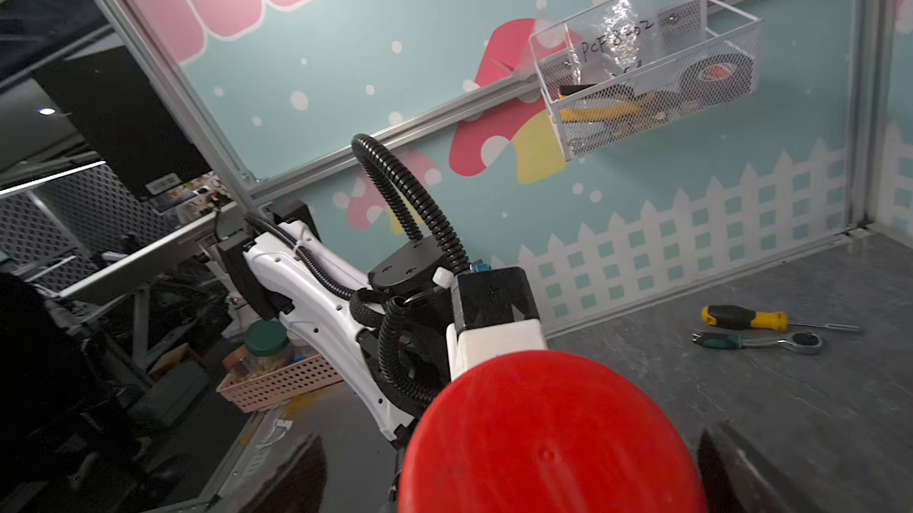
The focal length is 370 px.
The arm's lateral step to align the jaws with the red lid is 1 cm to the right.
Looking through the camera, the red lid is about 7 cm away.
